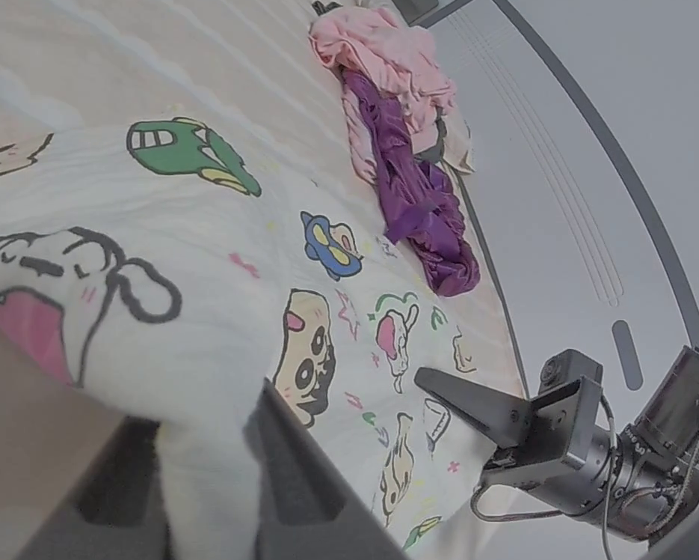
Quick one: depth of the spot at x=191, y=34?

8.8 inches

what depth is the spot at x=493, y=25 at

46.4 inches

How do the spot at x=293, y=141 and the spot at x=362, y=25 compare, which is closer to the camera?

the spot at x=293, y=141

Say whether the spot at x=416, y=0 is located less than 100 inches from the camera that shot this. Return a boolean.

true

